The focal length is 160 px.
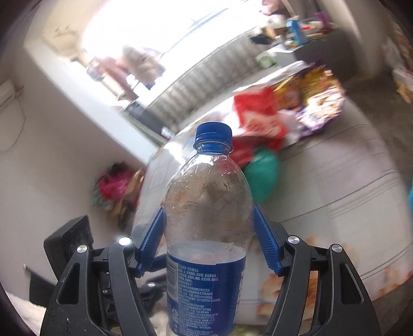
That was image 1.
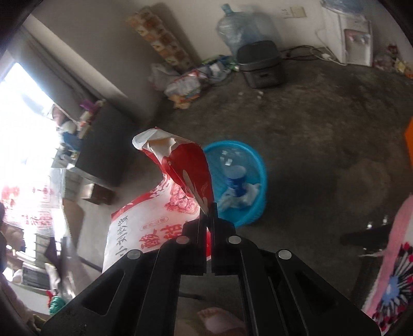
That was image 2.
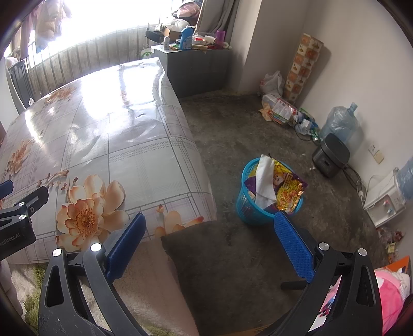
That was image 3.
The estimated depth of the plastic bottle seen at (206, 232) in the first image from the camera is 9.2 cm.
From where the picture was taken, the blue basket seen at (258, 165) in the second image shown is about 39.7 cm away.
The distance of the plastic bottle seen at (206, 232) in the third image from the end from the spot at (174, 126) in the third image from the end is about 240.3 cm.
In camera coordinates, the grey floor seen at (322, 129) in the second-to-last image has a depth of 53.1 cm.
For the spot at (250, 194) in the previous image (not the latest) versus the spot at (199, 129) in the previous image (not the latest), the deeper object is the spot at (199, 129) in the previous image (not the latest).
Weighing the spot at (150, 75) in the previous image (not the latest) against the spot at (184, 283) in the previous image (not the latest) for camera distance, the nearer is the spot at (184, 283) in the previous image (not the latest).
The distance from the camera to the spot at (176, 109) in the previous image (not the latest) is 109.9 cm.
